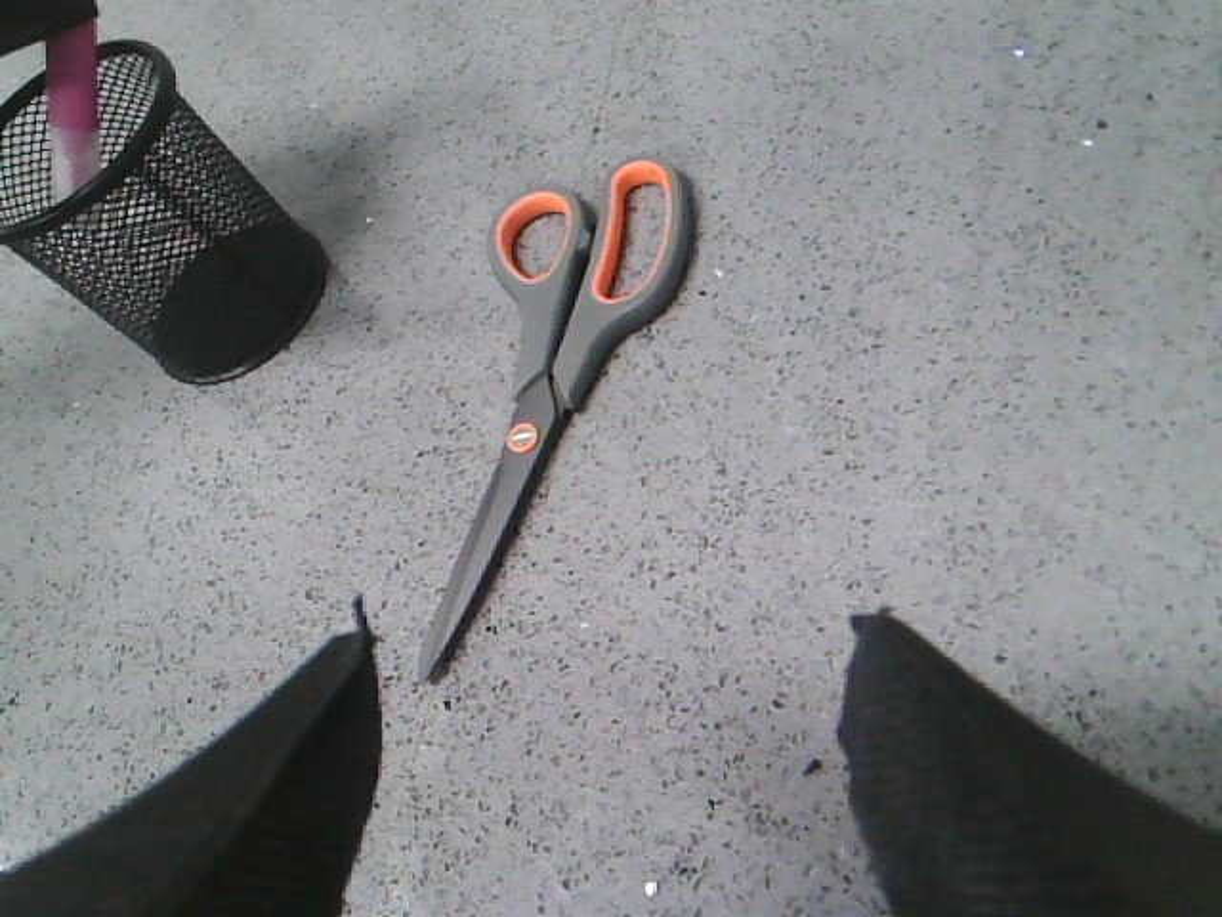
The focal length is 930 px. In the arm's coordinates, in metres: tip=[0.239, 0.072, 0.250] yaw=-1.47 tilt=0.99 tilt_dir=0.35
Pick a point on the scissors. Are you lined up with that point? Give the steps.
Scissors: at (575, 314)
Going straight down, the gripper lands at: (829, 862)
Error right in the image ≈ -0.056 m
Error up in the image ≈ 0.174 m
Image right, in the arm's axes = (cos(yaw), sin(yaw)) = (cos(-1.47), sin(-1.47)) = (0.101, -0.995)
Image up, in the arm's axes = (-sin(yaw), cos(yaw)) = (0.995, 0.101)
Move = error right × image right + error up × image up = -0.056 × (0.101, -0.995) + 0.174 × (0.995, 0.101) = (0.167, 0.073) m
Target = tip + move = (0.239, 0.072) + (0.167, 0.073) = (0.406, 0.145) m
Distance to move = √(0.167² + 0.073²) = 0.182 m
Lined up (within 0.02 m)? 0.182 ≥ 0.02, so no
